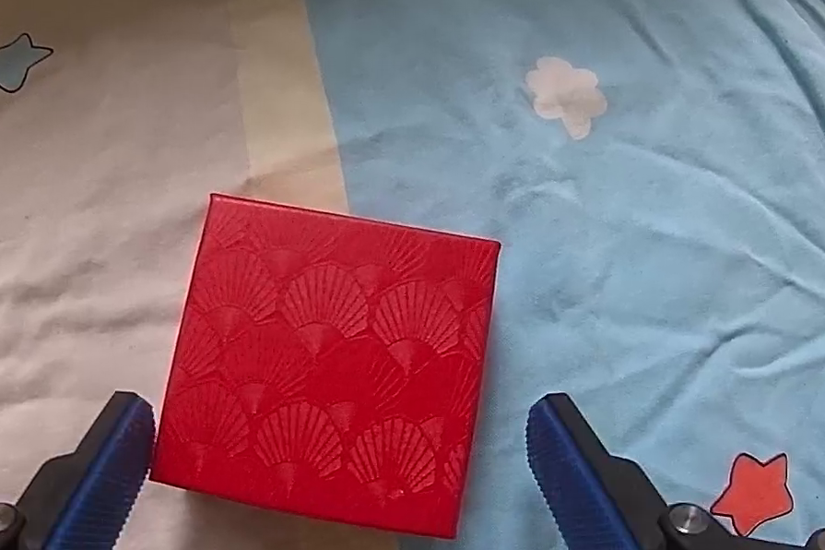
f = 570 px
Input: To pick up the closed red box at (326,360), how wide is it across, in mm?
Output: My estimate is 66 millimeters.
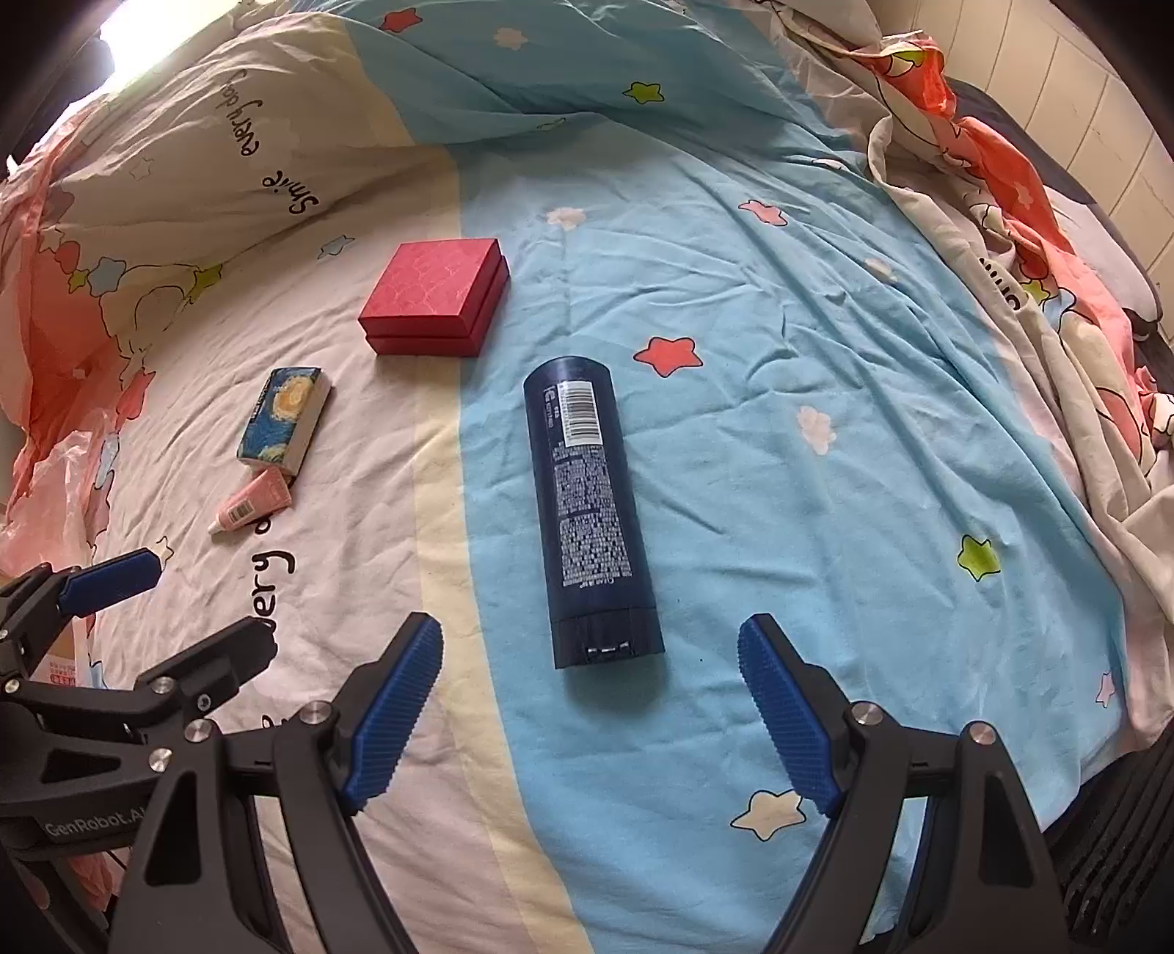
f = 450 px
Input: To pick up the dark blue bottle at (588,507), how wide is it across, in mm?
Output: My estimate is 40 millimeters.
